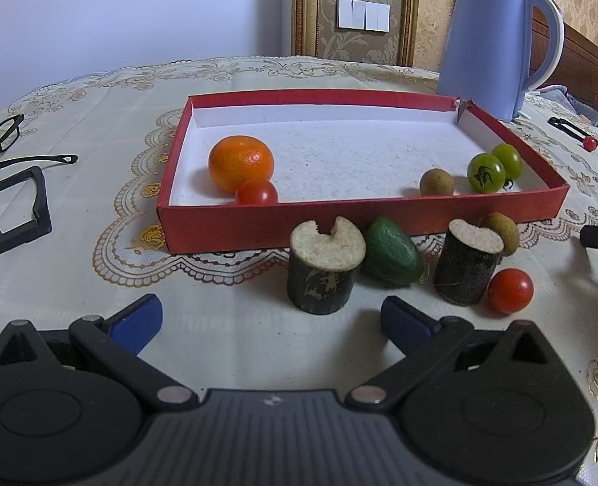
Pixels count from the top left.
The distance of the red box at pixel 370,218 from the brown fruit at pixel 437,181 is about 72 millimetres.
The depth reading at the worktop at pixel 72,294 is 146 millimetres.
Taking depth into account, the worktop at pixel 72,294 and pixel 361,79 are 493 millimetres apart.
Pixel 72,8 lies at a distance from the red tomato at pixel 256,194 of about 899 millimetres.
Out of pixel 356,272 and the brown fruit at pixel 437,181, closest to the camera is pixel 356,272.
